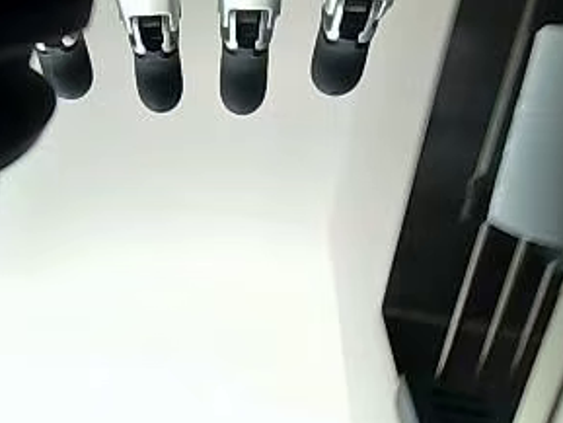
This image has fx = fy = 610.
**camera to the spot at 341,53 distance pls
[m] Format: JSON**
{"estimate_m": 0.18}

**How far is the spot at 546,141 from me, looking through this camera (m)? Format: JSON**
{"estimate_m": 0.43}

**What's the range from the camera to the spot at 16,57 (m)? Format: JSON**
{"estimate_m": 0.06}

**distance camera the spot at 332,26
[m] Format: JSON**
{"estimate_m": 0.18}

